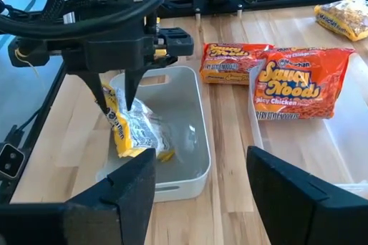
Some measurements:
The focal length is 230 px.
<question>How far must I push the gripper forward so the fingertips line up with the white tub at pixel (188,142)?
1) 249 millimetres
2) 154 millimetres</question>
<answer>1)</answer>
